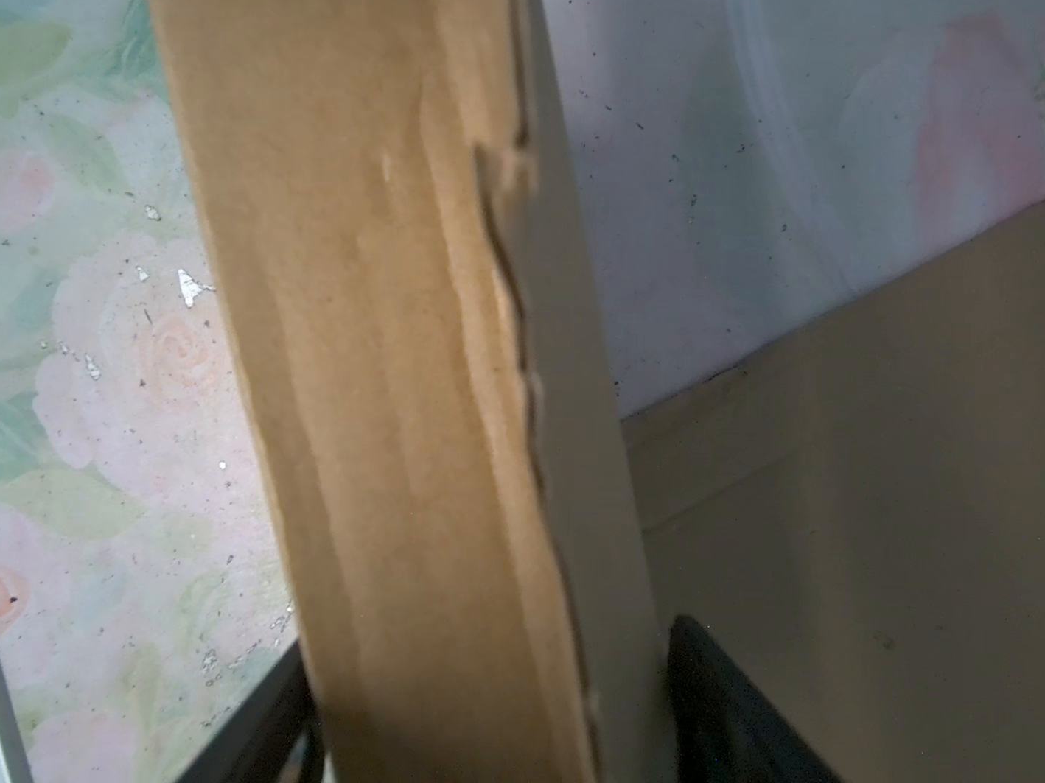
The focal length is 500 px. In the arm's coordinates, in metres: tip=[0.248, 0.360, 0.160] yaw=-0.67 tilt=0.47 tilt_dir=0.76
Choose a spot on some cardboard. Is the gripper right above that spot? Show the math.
Cardboard: at (349, 20)
Where the gripper would land: (464, 473)
Offset right in the picture ≈ -0.019 m
Offset up in the picture ≈ 0.091 m
Picture right, in the arm's axes = (cos(yaw), sin(yaw)) = (cos(-0.67), sin(-0.67)) = (0.784, -0.621)
Picture up, in the arm's axes = (-sin(yaw), cos(yaw)) = (0.621, 0.784)
Move = offset right × picture right + offset up × picture up = -0.019 × (0.784, -0.621) + 0.091 × (0.621, 0.784) = (0.042, 0.083) m
New position = tip + move = (0.248, 0.360) + (0.042, 0.083) = (0.290, 0.443) m
Length of the move = √(0.042² + 0.083²) = 0.093 m
Lined up (within 0.02 m)? 0.093 ≥ 0.02, so no
